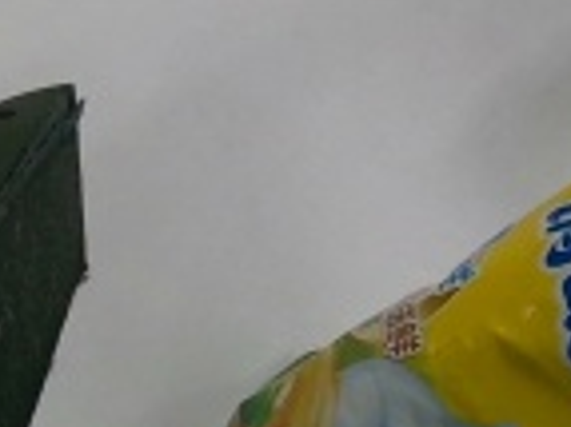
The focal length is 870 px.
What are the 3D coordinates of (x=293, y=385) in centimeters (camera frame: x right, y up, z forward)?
(0.2, -3.9, 20.1)

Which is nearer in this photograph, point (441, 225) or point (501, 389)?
point (501, 389)

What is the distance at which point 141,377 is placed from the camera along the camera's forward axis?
0.777ft

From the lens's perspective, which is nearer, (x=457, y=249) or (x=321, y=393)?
(x=321, y=393)

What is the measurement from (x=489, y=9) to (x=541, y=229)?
9.34 inches

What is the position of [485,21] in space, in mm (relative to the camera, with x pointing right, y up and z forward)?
(88, 85, 380)

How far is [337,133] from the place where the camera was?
0.310m

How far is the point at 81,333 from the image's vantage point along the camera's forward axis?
0.234 metres

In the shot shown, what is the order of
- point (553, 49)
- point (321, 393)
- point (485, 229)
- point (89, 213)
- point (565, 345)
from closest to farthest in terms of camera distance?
point (565, 345)
point (321, 393)
point (89, 213)
point (485, 229)
point (553, 49)

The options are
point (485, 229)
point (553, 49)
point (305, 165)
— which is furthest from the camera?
point (553, 49)

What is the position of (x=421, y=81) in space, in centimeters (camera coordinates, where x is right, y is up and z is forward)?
(5.4, 5.3, 34.3)

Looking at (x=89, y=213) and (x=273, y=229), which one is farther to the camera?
(x=273, y=229)

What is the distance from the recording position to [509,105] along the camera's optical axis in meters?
0.361

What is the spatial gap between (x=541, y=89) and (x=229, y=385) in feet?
0.675

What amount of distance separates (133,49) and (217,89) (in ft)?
0.103

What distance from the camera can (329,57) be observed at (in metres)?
0.326

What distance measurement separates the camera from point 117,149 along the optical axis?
26.5 cm

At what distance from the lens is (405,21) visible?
0.356 m

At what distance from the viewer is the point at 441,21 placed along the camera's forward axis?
0.367 m

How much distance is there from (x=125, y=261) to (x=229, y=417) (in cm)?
5.2

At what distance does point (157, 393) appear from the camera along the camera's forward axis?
0.237 metres

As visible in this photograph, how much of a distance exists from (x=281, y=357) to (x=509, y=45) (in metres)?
0.194

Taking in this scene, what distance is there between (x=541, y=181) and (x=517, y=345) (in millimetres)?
202
